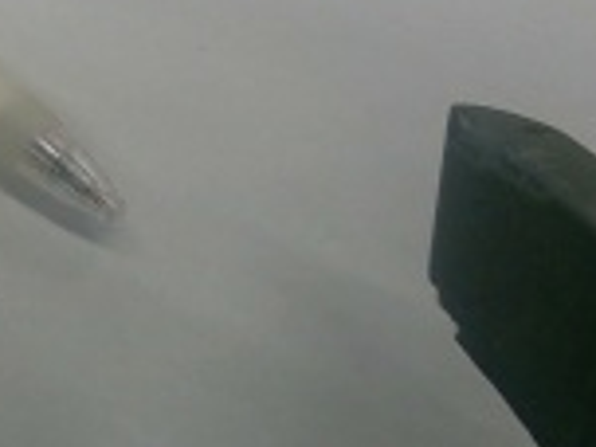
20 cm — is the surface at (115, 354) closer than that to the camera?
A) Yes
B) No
A)
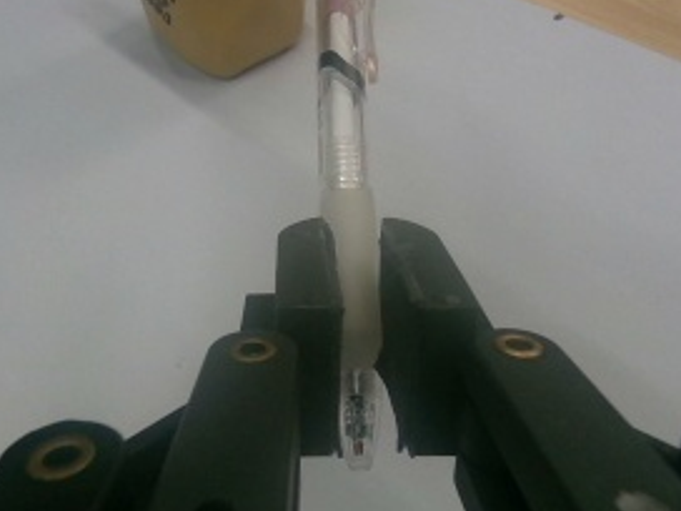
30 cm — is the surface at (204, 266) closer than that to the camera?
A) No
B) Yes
B)
